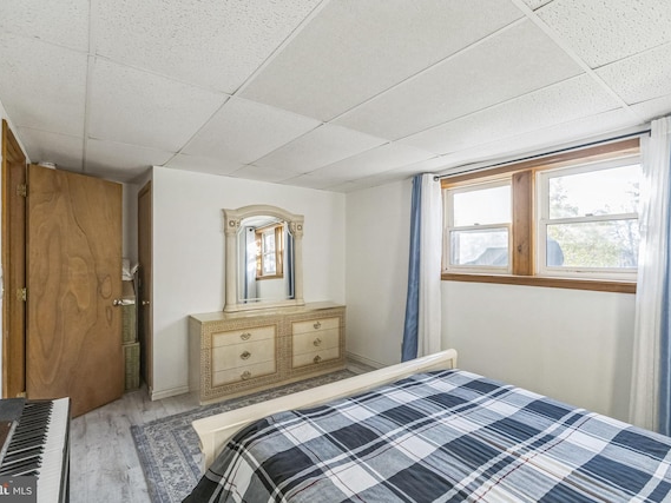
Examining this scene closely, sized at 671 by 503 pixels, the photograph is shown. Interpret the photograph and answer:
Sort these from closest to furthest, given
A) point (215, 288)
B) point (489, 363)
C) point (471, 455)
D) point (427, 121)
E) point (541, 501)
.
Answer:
point (541, 501) → point (471, 455) → point (427, 121) → point (489, 363) → point (215, 288)

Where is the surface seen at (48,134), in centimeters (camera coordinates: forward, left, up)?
(230, 196, 80)

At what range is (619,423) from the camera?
154 centimetres

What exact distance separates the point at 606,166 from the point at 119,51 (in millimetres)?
3065

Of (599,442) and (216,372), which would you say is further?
(216,372)

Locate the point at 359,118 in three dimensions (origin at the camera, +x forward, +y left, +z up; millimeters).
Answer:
(2071, -142, 814)

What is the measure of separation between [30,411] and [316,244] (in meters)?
3.15

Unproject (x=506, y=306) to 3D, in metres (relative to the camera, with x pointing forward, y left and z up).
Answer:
(2.91, -1.46, -0.47)

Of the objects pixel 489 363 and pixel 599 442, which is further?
pixel 489 363

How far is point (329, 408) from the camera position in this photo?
65.4 inches

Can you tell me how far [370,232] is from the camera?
4.17m

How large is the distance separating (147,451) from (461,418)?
2072mm

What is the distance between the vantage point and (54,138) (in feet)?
7.77

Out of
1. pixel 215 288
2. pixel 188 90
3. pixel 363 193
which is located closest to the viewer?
pixel 188 90

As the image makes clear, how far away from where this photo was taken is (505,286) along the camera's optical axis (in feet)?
9.61

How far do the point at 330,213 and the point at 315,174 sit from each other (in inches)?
38.6

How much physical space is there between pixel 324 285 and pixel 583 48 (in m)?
3.45

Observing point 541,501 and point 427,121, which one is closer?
point 541,501

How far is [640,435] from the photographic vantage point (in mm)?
1433

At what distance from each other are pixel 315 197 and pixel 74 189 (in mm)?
2428

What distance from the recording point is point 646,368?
2.06m

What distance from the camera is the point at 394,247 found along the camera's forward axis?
12.7ft

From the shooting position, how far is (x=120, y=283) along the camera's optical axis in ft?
10.5
